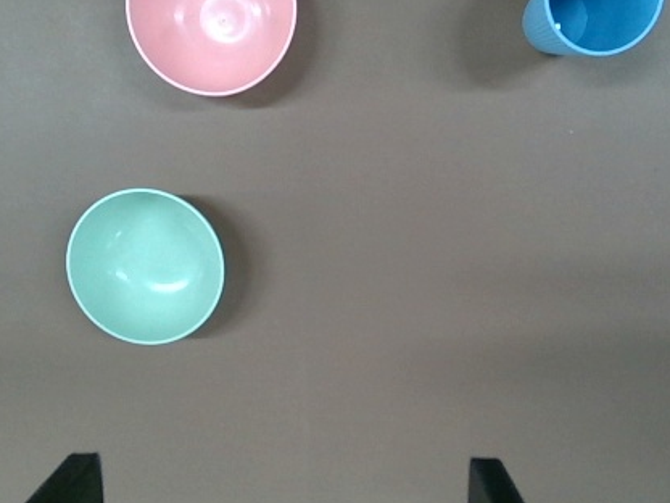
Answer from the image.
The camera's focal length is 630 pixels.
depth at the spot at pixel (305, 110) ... 55.3 cm
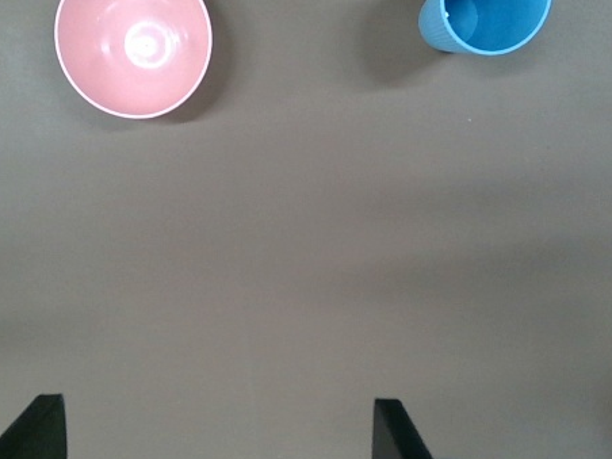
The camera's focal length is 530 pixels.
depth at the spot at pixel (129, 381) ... 56.0 cm
